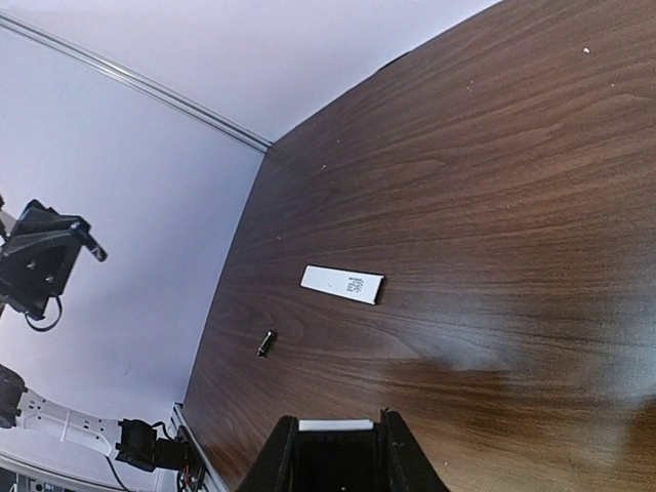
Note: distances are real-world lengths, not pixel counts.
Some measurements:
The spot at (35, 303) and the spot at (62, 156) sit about 62 cm from each other.
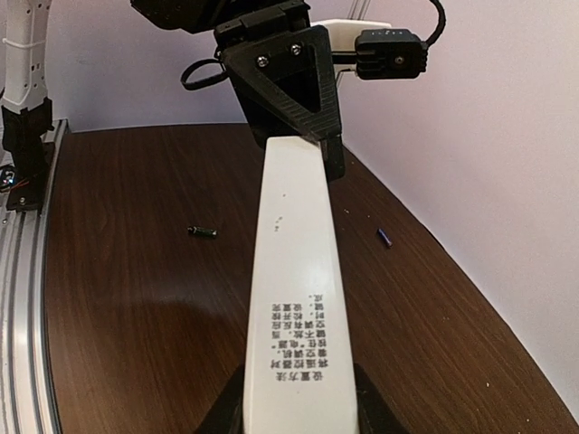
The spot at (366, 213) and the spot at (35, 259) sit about 59 cm from each other.
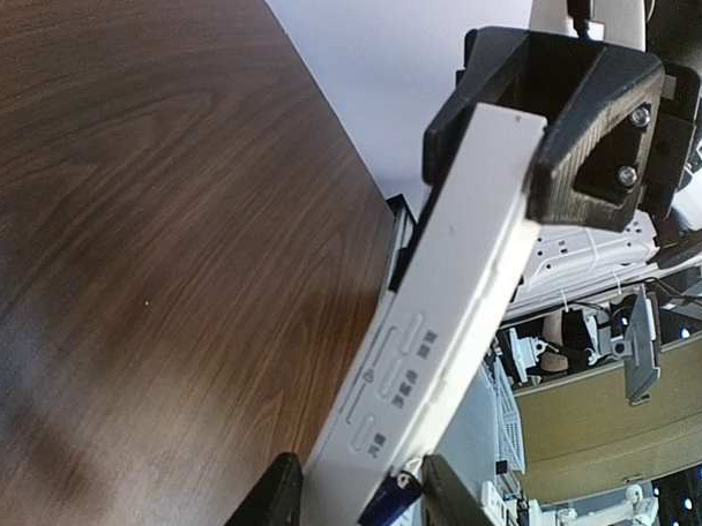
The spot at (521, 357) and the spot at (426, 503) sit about 135 cm from each other.
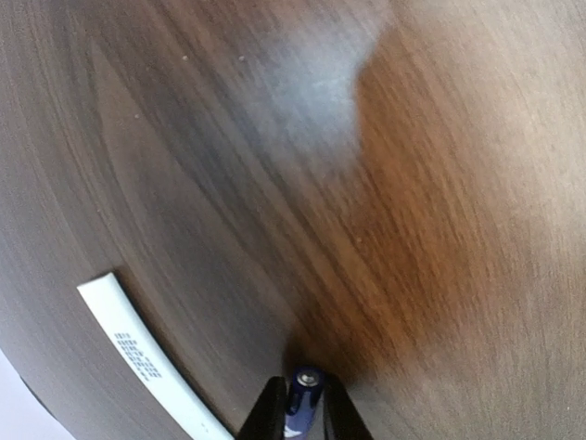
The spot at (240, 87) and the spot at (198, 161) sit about 2 cm from each other.
